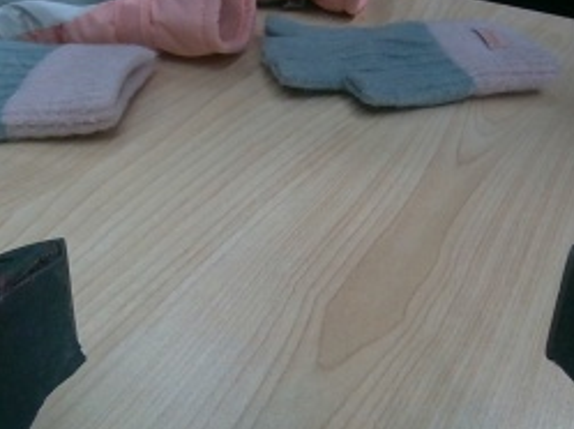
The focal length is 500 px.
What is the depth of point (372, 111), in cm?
25.8
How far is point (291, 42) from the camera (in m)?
0.29
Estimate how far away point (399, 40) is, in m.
0.29
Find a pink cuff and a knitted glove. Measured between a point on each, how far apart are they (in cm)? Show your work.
Pink cuff: pixel (180, 12), depth ≈ 26.5 cm
Knitted glove: pixel (406, 65), depth ≈ 26.9 cm
Offset in the image plane ≈ 12.4 cm
Depth offset = 26.9 − 26.5 = 0.4 cm
Total distance = √(offset in the image plane² + depth offset²) = √(12.4² + 0.4²) = 12.4 cm
